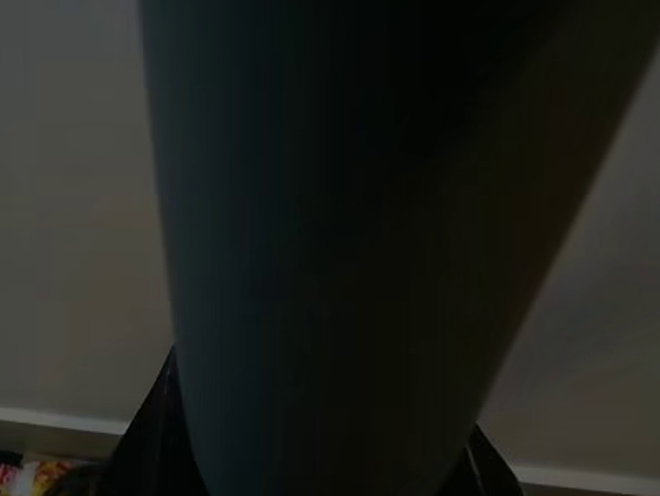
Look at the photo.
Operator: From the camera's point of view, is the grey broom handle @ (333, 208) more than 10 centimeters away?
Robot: Nope.
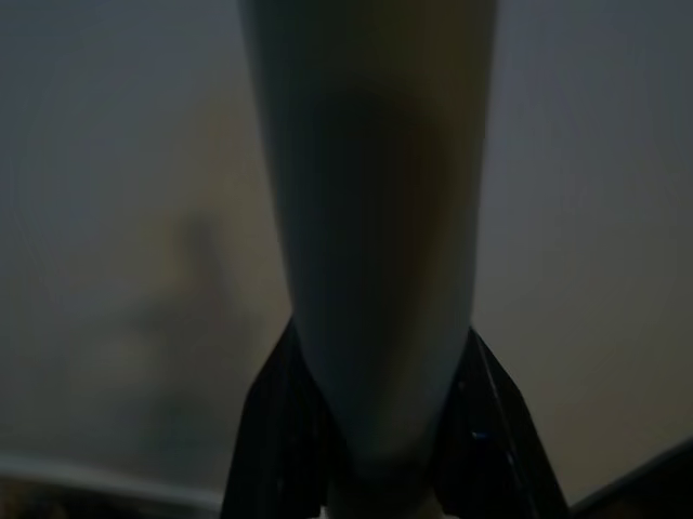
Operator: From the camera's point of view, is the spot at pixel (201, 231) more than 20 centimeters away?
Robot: Yep.
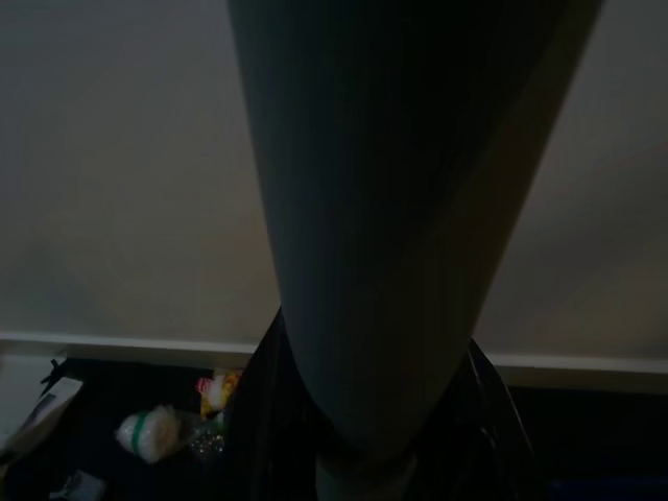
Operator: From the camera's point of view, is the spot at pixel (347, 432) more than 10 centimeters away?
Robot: Nope.
